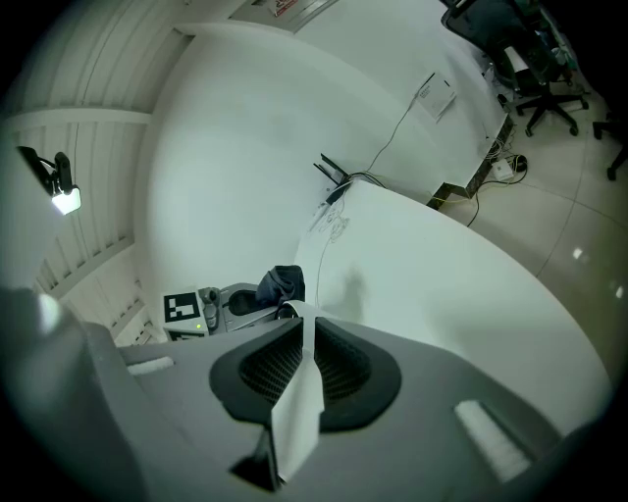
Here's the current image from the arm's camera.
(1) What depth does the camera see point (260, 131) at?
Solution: Roughly 33.0 inches.
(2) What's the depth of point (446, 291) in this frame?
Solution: Roughly 4.8 inches.
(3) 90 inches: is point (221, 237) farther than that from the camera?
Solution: No
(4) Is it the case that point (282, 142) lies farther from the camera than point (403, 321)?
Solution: Yes
